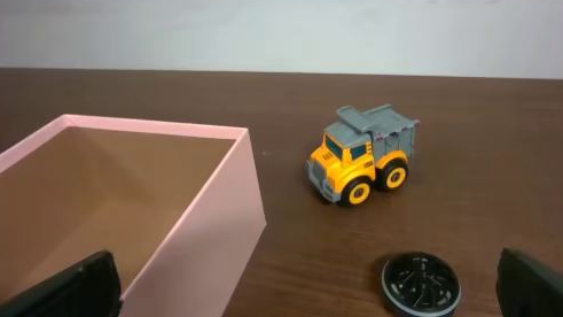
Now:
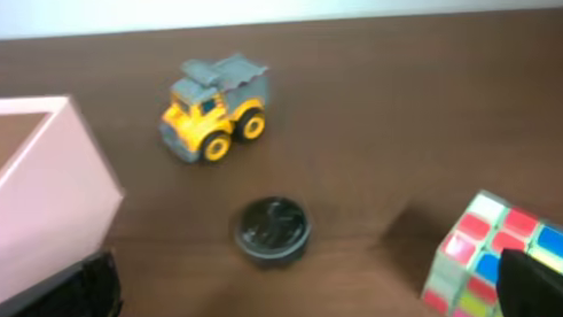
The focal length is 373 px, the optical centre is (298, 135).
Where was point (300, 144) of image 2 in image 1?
[443, 202]
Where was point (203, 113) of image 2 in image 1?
[354, 157]
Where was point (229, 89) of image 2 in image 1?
[381, 137]
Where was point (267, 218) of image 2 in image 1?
[418, 274]
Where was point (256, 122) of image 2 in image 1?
[398, 172]
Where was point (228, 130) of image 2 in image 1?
[372, 177]
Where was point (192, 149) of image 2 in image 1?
[337, 191]
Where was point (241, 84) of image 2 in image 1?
[392, 134]
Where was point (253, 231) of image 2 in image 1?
[401, 283]
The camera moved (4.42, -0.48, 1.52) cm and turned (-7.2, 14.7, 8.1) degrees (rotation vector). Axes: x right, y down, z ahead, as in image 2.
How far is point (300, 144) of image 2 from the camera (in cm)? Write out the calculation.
Match in image 1: (443, 202)
Lens distortion: small
Corrected for the turn = (443, 202) rotated by (7.2, -14.7, -8.1) degrees = (344, 139)
Shift in x = 344 - 300 = 44 px
Pixels from centre = 344 - 298 = 46 px
Depth = (focal length * move right - pixels from centre * move ahead) / shift = (373 * 4.42 - 46 * 1.52) / 44 = (1648.66 - 69.92) / 44 = 1578.74 / 44 = 35.9 cm
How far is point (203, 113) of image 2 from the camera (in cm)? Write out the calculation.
Match in image 1: (354, 157)
Lens distortion: small
Corrected for the turn = (354, 157) rotated by (7.2, -14.7, -8.1) degrees = (257, 109)
Shift in x = 257 - 203 = 54 px
Pixels from centre = 257 - 298 = -41 px
Depth = (focal length * move right - pixels from centre * move ahead) / shift = (373 * 4.42 - (-41) * 1.52) / 54 = (1648.66 - (-62.32)) / 54 = 1710.98 / 54 = 31.7 cm
